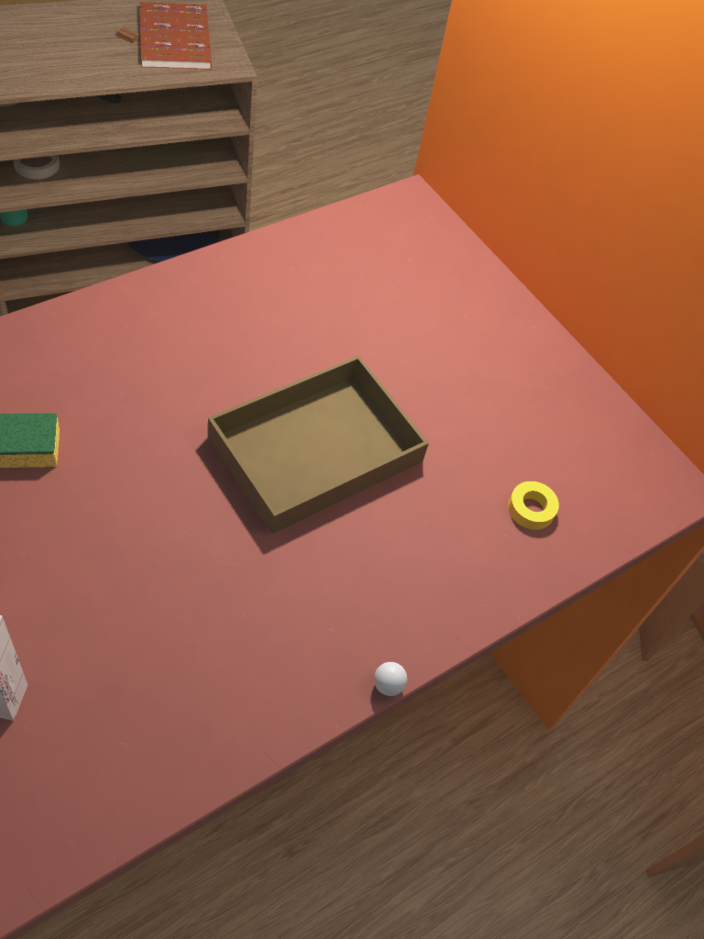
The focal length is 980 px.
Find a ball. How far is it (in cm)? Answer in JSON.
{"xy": [390, 679], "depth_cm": 106.5}
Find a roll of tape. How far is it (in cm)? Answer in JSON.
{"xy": [527, 514], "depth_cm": 123.0}
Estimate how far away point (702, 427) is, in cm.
129.3
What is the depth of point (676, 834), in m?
1.916
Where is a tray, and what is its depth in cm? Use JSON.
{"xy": [315, 442], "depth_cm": 127.1}
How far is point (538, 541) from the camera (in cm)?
123.2
